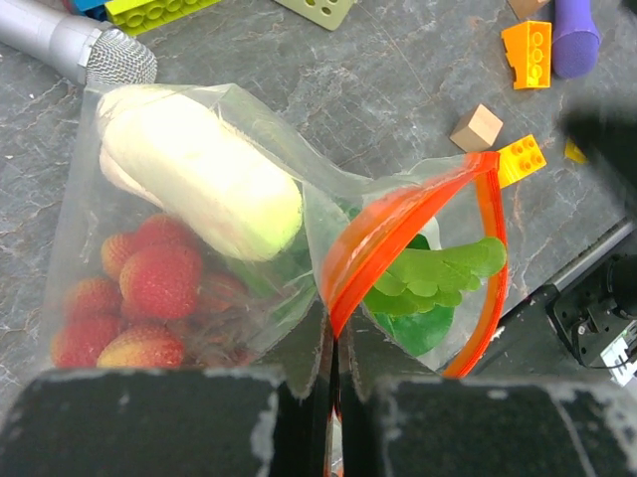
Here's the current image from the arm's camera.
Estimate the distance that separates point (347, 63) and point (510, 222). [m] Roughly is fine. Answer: My estimate is 0.21 metres.
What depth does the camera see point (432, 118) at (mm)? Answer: About 401 millimetres.
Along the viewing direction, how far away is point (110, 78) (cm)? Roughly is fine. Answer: 28 centimetres from the camera.
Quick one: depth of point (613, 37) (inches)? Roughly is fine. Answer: The depth is 20 inches.
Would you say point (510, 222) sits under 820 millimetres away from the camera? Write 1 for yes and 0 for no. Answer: 1
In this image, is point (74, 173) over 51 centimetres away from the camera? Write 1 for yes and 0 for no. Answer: 0
